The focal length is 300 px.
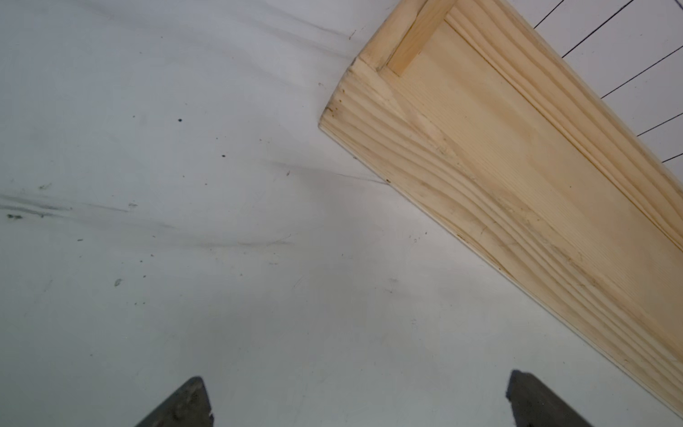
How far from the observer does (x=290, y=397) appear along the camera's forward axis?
5.90 inches

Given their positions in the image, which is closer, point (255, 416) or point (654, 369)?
point (255, 416)

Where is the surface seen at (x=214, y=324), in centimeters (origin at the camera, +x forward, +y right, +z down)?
(14.7, -6.0, 5.0)

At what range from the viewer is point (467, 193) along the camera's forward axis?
0.20 meters

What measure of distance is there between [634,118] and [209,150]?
0.48m

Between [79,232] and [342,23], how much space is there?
8.90 inches

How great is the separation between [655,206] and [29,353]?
54.8 cm

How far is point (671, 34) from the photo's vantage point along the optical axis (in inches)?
11.62

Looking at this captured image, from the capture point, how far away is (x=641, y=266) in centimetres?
32.8

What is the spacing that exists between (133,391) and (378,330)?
0.392 feet

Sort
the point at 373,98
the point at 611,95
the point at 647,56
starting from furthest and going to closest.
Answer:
the point at 611,95 > the point at 647,56 > the point at 373,98

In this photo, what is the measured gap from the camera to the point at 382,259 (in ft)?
0.65

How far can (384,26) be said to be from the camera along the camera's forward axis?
19.5 cm

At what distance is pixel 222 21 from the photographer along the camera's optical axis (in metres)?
0.20

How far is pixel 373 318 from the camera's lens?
18.2cm

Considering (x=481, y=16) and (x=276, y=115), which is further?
(x=481, y=16)

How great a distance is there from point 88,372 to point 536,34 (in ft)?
1.29

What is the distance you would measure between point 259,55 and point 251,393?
189mm

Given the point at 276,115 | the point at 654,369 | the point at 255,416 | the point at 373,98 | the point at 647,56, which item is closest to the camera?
the point at 255,416

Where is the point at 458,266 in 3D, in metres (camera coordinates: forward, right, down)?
(0.223, 0.087, 0.037)

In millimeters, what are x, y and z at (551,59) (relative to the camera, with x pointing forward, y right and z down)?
(290, 204, -140)

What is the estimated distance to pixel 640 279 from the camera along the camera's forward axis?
31.8cm

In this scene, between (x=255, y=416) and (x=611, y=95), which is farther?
(x=611, y=95)
